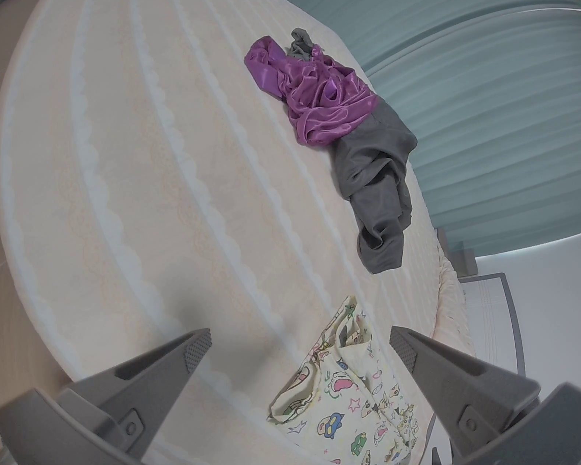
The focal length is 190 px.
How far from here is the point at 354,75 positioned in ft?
0.86

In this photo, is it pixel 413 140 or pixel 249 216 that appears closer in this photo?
pixel 249 216

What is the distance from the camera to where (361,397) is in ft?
0.71

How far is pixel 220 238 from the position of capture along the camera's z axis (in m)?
0.16

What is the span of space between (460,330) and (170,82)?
1.21 metres

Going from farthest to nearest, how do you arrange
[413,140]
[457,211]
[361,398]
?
[457,211]
[413,140]
[361,398]

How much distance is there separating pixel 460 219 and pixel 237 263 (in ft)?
5.92

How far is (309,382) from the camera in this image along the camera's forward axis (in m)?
0.17

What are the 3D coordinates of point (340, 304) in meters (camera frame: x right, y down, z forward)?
(0.070, 0.101, 0.254)

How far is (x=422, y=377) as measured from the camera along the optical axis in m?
0.06

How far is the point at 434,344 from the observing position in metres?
0.06

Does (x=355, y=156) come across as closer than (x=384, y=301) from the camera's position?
Yes

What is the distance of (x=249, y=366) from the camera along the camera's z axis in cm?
14.8

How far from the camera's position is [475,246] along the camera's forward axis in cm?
124.7

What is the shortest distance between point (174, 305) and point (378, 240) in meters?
0.31

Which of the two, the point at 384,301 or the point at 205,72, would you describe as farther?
the point at 384,301

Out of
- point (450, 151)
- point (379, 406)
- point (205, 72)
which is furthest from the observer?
point (450, 151)

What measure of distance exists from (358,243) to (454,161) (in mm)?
1412

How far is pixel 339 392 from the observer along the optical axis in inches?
7.62

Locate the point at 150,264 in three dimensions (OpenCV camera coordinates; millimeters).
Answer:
(-102, 22, 121)

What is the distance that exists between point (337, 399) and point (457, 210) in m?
1.68

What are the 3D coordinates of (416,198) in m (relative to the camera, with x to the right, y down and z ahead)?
(0.629, -0.177, 0.846)

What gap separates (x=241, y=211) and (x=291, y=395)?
0.620ft
